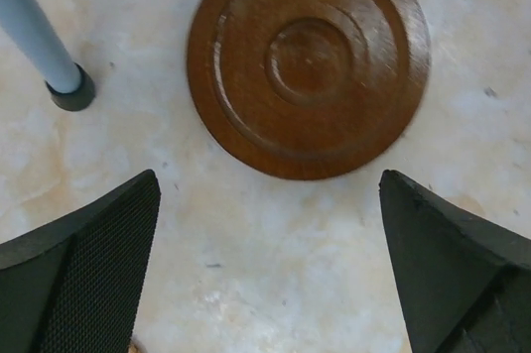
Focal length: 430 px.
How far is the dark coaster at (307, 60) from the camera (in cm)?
19.6
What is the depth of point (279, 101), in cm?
19.7
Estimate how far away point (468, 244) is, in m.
0.084
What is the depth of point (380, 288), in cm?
21.0
